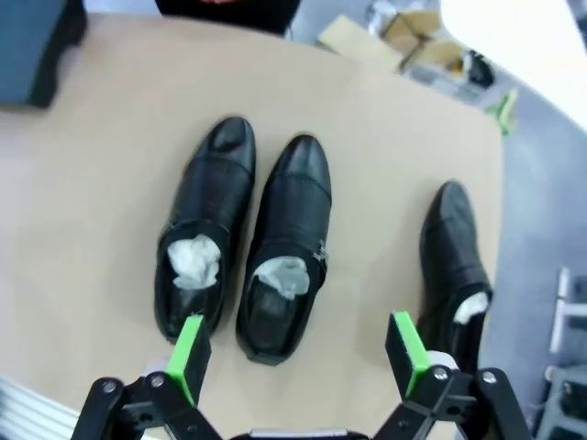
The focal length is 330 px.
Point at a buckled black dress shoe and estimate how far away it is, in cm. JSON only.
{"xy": [213, 197], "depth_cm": 33.5}
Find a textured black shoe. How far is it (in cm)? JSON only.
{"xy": [457, 286], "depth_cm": 35.0}
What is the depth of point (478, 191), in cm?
46.8
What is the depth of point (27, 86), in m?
0.315
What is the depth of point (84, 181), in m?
0.377
